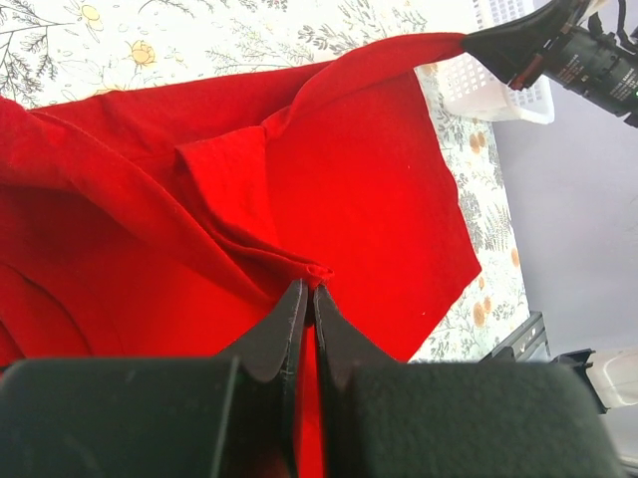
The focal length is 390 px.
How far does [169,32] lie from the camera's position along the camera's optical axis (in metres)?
0.30

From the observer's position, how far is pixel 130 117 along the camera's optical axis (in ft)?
0.86

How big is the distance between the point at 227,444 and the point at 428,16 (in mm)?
748

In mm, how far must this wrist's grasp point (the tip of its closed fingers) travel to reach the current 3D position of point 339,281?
247

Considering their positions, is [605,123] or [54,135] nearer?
[54,135]

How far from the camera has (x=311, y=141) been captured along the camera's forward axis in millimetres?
394

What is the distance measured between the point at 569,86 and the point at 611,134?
328mm

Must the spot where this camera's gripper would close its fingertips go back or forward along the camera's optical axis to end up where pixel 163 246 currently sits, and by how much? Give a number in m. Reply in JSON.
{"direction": "forward", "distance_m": 0.052}

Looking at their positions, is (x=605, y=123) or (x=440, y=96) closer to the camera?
(x=440, y=96)

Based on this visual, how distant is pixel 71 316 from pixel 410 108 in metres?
0.48

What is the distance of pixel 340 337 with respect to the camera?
9.0cm

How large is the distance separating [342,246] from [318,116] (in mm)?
138

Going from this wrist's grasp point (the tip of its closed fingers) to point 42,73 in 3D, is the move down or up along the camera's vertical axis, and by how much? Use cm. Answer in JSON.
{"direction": "up", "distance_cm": 12.2}

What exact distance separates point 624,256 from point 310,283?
78.7cm

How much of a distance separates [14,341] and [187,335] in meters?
0.10

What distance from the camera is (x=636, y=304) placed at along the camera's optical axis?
27.23 inches

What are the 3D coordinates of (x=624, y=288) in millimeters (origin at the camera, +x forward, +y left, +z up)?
(700, -568, -83)

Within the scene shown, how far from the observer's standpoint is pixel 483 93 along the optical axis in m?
0.57

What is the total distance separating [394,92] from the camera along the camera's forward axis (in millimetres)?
519

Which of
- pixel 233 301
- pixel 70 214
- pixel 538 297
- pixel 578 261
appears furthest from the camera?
pixel 538 297

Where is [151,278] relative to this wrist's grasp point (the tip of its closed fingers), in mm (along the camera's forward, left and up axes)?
(109, 105, -6)

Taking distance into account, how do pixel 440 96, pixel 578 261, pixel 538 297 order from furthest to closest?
pixel 538 297, pixel 578 261, pixel 440 96

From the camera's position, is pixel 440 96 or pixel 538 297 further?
pixel 538 297

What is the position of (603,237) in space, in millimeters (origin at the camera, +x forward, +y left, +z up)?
(708, -536, 10)

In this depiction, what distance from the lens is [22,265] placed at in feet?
0.69

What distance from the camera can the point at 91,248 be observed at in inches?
9.27

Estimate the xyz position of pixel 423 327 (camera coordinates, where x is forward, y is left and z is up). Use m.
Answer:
(0.490, -0.140, -0.106)
